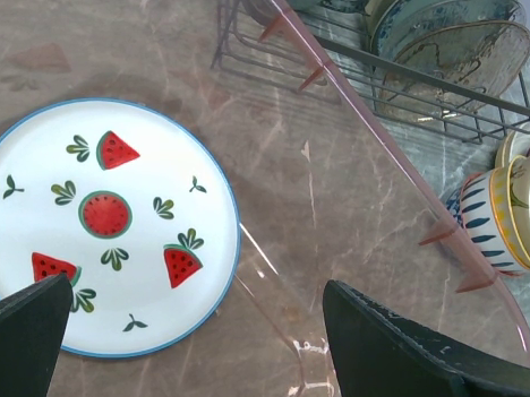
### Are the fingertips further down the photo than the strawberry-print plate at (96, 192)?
yes

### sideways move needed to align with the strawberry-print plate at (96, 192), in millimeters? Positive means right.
-88

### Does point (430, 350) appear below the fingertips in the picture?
yes

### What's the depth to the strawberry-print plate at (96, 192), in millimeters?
352

